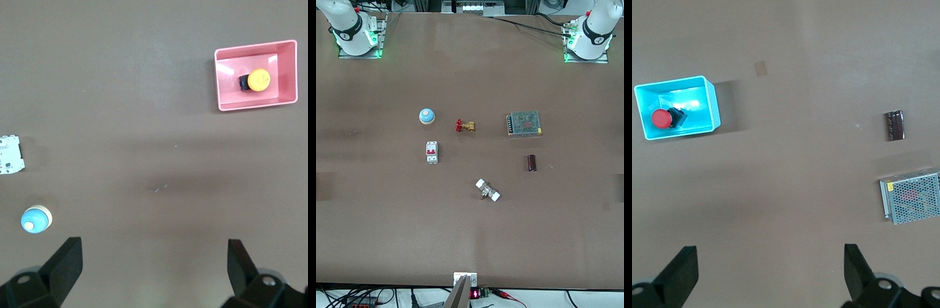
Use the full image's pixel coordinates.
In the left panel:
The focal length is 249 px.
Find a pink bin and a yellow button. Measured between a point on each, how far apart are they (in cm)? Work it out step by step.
Pink bin: pixel (256, 106), depth ≈ 45.7 cm
Yellow button: pixel (260, 79), depth ≈ 43.5 cm
Difference in the image plane ≈ 4.3 cm
Depth difference = 45.7 - 43.5 = 2.2 cm
Distance = sqrt(difference in the image plane^2 + depth difference^2) = sqrt(4.3^2 + 2.2^2) = 4.8 cm
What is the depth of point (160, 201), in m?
0.577
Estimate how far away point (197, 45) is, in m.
0.501
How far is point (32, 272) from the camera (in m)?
0.111
